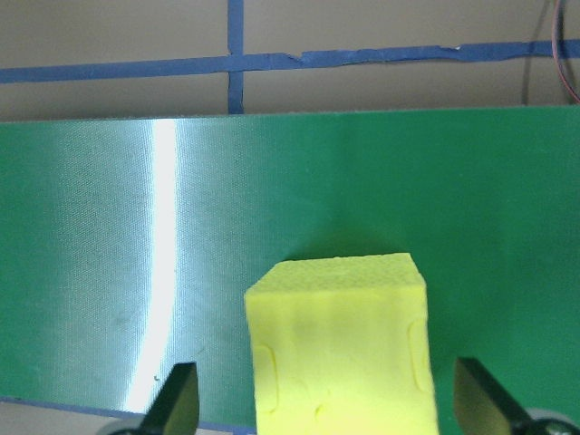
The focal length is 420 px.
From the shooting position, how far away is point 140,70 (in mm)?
274

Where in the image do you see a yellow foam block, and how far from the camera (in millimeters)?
(340,349), 138 millimeters

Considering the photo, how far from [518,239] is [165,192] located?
161mm

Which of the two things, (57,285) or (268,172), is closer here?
(268,172)

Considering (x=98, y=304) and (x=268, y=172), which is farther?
(x=98, y=304)

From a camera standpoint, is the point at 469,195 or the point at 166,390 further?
the point at 469,195

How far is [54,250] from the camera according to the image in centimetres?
21.8

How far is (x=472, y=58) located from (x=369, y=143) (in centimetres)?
10.4

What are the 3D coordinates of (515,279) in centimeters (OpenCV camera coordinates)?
(9.4, 2.7, 17.8)

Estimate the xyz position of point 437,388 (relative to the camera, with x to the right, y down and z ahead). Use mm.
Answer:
(64, 77, 187)

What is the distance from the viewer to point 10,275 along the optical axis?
0.23m

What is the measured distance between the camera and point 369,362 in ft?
0.45

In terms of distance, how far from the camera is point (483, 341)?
0.18 m

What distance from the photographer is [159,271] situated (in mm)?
208

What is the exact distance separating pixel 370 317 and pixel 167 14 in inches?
9.18

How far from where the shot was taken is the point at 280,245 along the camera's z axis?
0.20 m

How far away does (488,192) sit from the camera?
0.579ft

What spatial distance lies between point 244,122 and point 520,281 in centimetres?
13.9
